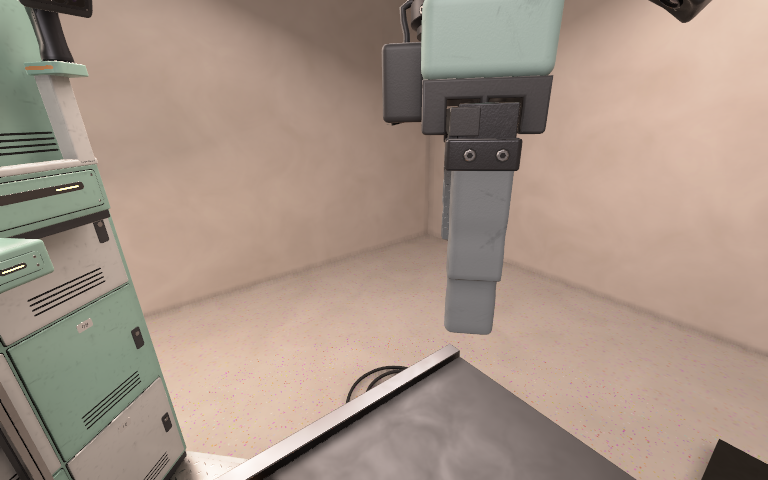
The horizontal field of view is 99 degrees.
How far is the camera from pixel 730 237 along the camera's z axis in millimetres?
1665

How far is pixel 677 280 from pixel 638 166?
689mm

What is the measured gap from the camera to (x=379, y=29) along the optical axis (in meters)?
2.571

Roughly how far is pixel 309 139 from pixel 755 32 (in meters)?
2.434

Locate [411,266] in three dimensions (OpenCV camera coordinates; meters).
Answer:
(0.231, 0.223, 2.761)

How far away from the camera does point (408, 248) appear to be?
10.305 feet

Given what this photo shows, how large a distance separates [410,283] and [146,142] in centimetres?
189.9

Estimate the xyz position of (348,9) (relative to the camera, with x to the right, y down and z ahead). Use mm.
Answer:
(-258, -1674, 2387)

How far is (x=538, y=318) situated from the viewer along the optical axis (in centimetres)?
201.5

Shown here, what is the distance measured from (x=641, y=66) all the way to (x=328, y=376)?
233.3 centimetres

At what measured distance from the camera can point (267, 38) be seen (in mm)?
2128

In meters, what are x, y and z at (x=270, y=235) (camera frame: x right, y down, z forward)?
(-0.860, -0.034, 2.491)

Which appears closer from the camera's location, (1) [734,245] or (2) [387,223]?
(1) [734,245]

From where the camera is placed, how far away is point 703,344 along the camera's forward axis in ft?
5.757

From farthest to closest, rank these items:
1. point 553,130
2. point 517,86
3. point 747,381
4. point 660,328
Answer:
point 553,130
point 660,328
point 747,381
point 517,86

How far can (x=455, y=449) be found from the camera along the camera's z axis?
16.42 inches

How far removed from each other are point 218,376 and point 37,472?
1035 mm

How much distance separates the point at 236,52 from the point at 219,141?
55.6cm

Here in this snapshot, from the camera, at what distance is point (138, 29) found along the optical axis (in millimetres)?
1755

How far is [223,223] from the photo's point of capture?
226.8 cm

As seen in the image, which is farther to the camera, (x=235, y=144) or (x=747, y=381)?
(x=235, y=144)

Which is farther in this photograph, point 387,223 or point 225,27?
point 387,223

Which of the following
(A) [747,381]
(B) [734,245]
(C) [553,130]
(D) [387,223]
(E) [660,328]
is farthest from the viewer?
(D) [387,223]
